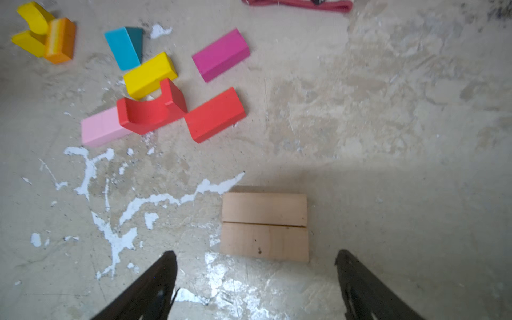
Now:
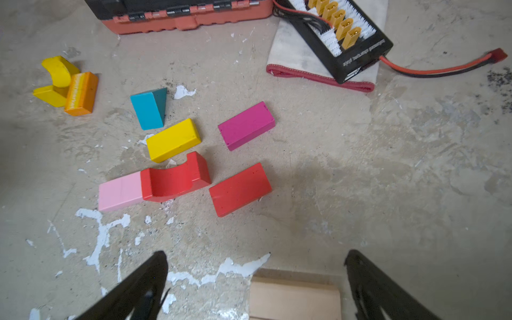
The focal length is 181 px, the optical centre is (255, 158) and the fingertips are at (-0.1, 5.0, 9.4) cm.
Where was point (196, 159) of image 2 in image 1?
[169, 85]
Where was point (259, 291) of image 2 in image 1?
[231, 200]
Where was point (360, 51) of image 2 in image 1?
out of view
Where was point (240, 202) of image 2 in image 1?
[214, 125]
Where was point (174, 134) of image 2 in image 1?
[149, 68]
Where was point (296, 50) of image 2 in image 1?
out of view
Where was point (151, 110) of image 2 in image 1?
[126, 47]
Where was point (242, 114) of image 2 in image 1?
[215, 43]
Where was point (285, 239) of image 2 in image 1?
[258, 158]
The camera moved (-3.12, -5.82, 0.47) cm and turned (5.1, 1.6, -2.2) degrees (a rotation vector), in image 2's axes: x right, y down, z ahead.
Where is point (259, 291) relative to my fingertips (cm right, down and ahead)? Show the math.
Match in image 1: (231, 200)
Lens distortion: small
Without the rotation = (231, 200) rotated by (-5.1, -1.6, 2.2) degrees = (223, 217)
Shift in y = 217 − 291 = -74 px
Pixels from centre = 217 − 158 = 59 px
Depth = (focal length × move down − pixels from centre × move ahead) / shift = (181 × (-5.82) − 59 × 0.47) / (-74) = (-1053.42 − 27.73) / (-74) = -1081.15 / (-74) = 14.6 cm
Right of the camera ≈ 0.3 cm
Down from the camera ≈ 10.1 cm
Offset = (right, down, depth) − fingertips = (0.3, 10.1, 14.6) − (-0.1, 5.0, 9.4) = (0.4, 5.1, 5.2) cm
Between the fingers? no
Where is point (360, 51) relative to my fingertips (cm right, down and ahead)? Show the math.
Match in image 1: out of view, so can't triangulate
Depth ≈ 20.2 cm
Right of the camera ≈ 11.8 cm
Down from the camera ≈ -11.3 cm
Offset = (right, down, depth) − fingertips = (11.8, -11.3, 20.2) − (-0.1, 5.0, 9.4) = (11.9, -16.3, 10.8) cm
Between the fingers? no
